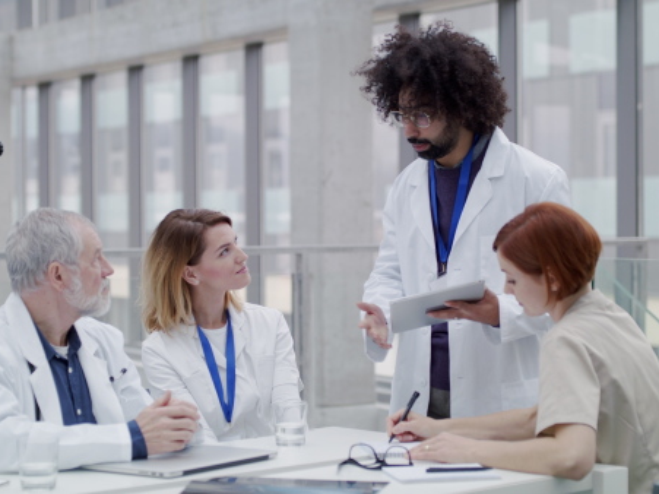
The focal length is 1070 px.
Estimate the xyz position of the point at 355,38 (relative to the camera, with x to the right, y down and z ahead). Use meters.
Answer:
(0.20, -1.60, 8.26)

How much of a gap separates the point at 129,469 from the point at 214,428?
3.12ft

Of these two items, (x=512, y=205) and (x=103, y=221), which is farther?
(x=103, y=221)

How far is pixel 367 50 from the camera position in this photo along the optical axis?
8.30m

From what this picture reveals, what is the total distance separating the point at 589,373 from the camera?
217 cm

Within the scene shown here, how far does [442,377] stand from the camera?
306 centimetres

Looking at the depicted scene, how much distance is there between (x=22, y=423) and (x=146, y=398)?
59 cm

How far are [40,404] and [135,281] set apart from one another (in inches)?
116

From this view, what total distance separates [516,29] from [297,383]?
16.7ft

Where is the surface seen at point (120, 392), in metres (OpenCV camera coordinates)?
(-0.54, 0.37, 2.75)

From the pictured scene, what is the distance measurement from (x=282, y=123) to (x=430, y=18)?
6.55 ft

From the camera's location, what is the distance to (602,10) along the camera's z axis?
284 inches

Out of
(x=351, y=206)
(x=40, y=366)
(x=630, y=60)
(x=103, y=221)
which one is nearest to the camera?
(x=40, y=366)

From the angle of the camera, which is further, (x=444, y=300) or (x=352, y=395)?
(x=352, y=395)

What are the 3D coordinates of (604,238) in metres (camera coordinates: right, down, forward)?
(1.54, -0.05, 6.05)

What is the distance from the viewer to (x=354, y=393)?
729 centimetres

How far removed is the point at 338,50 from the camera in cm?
824

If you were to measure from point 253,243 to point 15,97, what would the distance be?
4.55 meters

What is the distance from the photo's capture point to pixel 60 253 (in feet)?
8.33

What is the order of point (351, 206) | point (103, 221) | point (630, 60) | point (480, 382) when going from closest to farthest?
point (480, 382)
point (630, 60)
point (351, 206)
point (103, 221)

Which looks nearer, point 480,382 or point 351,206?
point 480,382

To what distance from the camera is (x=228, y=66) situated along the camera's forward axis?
1017 cm

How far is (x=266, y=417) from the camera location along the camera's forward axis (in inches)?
128
